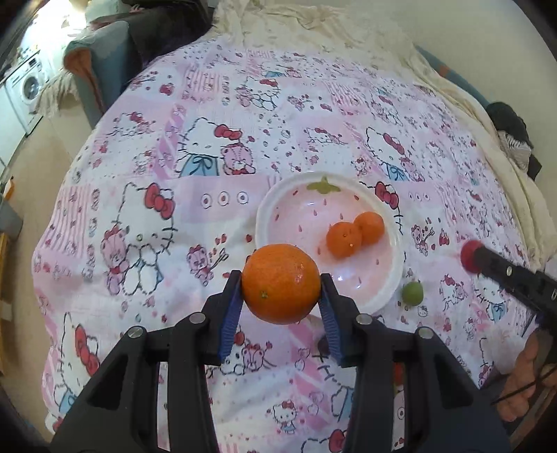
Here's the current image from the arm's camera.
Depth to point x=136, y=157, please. 228 millimeters
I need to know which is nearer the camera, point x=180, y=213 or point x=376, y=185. point x=180, y=213
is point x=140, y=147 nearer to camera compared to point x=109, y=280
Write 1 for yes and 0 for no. 0
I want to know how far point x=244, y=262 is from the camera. 227 millimeters
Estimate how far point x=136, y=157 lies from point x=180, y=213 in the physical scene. 108 millimeters
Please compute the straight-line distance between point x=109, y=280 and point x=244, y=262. 159 millimeters
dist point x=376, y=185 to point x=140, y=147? 352 millimeters
